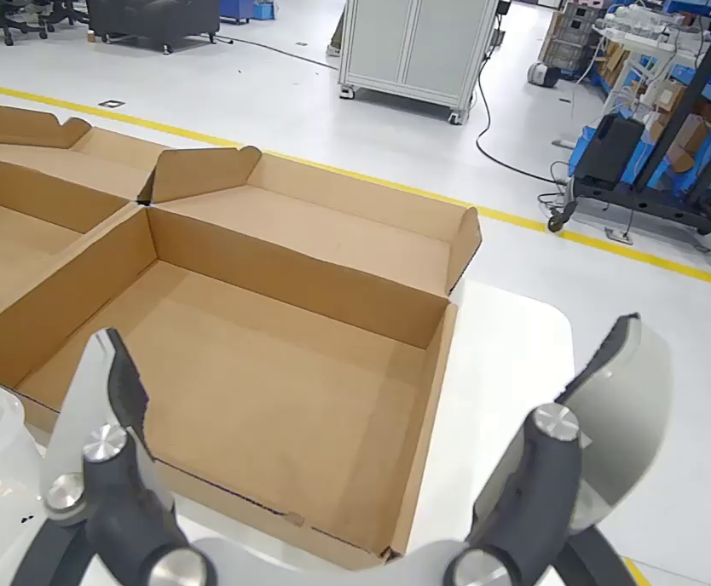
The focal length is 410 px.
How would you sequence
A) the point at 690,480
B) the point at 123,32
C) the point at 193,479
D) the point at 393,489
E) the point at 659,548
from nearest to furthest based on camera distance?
the point at 193,479 → the point at 393,489 → the point at 659,548 → the point at 690,480 → the point at 123,32

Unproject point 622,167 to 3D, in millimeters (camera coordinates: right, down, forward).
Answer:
(1110, -529, 1689)

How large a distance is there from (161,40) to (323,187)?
3362mm

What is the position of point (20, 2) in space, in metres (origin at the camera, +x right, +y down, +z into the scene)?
(-2.709, -2.354, 3.055)

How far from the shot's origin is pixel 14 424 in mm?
207

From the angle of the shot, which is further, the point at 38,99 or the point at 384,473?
the point at 38,99

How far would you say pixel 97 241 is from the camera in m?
0.36

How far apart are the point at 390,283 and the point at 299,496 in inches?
7.51

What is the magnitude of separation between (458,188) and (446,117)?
3.209 feet

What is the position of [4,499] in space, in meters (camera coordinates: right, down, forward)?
(-0.204, 0.120, 0.219)

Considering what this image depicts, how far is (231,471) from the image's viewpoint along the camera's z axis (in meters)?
0.29

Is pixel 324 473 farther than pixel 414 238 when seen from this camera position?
No

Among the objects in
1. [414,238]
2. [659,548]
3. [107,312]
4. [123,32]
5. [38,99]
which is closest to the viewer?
[107,312]

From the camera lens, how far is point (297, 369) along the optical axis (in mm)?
367

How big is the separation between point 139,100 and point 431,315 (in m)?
2.55

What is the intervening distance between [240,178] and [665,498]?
3.778ft

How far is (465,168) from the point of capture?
213.5 cm

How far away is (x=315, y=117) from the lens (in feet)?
7.90

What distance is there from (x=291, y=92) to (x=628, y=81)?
6.552 feet

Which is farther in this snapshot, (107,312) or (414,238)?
(414,238)

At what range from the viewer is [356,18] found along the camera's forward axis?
236.4cm

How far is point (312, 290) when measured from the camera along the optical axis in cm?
40.6

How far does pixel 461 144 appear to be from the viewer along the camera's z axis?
2373 mm
